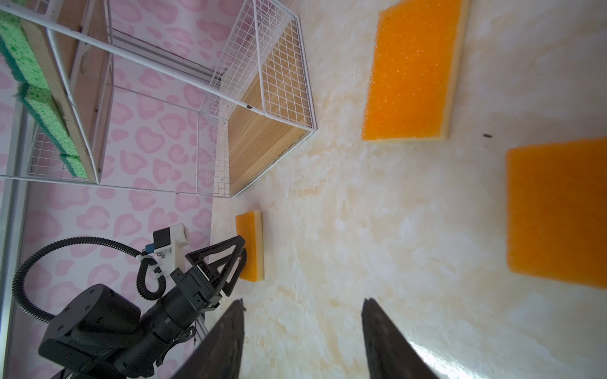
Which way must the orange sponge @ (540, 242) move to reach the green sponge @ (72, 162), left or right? Left
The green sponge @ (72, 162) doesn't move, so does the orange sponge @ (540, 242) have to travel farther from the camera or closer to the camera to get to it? Farther
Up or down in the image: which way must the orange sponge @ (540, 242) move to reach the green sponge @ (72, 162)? Up
